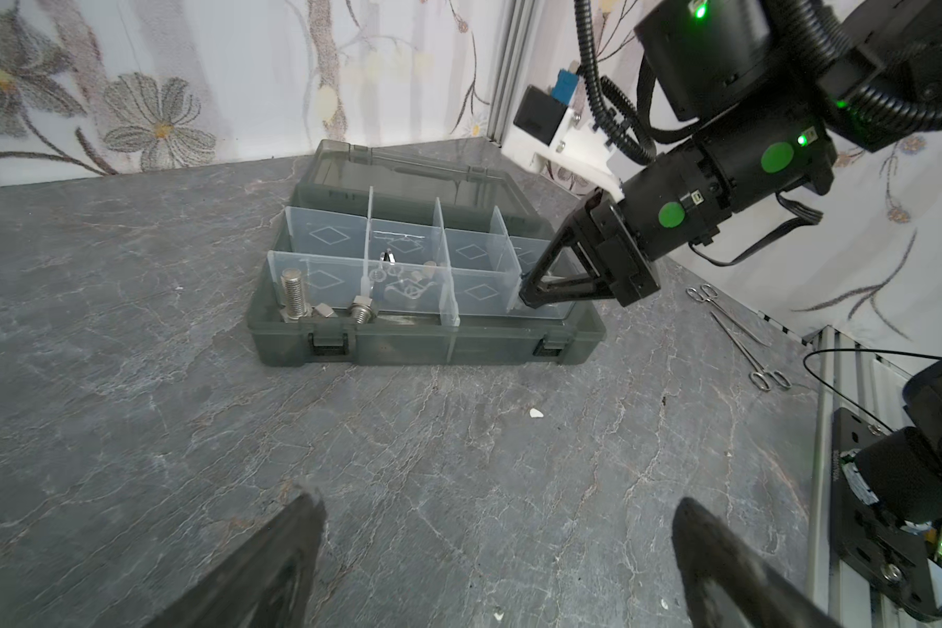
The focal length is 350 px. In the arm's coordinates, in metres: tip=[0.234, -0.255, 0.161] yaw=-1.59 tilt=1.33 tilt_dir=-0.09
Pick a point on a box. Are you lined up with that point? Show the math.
Box: at (417, 345)
Spot straight below the gripper: (423, 624)
Error right in the picture ≈ -0.032 m
Error up in the picture ≈ 0.157 m
Picture right, in the arm's axes = (cos(yaw), sin(yaw)) = (cos(-1.59), sin(-1.59)) = (-0.019, -1.000)
Picture up, in the arm's axes = (-sin(yaw), cos(yaw)) = (1.000, -0.019)
Move = error right * picture right + error up * picture up = -0.032 * (-0.019, -1.000) + 0.157 * (1.000, -0.019) = (0.158, 0.029) m
Goal = tip + move = (0.234, -0.255) + (0.158, 0.029) = (0.392, -0.226) m
Distance to move = sqrt(0.158^2 + 0.029^2) = 0.161 m
Lined up (within 0.02 m)? 0.161 >= 0.02, so no
